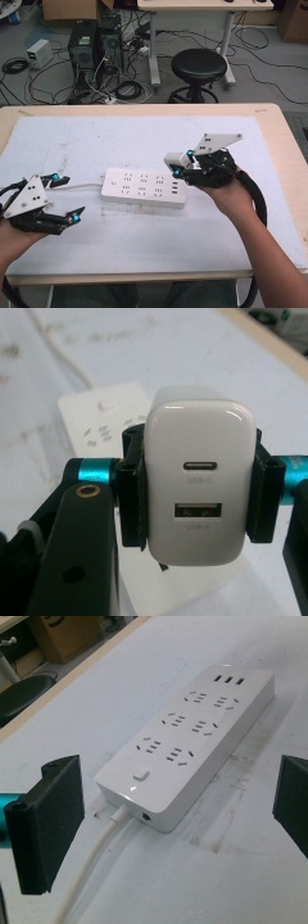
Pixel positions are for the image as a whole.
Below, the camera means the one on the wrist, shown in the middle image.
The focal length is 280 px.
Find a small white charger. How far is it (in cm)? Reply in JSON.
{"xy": [199, 499], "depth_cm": 8.6}
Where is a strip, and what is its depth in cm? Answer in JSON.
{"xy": [97, 418], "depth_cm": 26.4}
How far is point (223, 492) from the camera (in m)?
0.085
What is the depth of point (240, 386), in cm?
36.8
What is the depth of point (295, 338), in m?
1.783
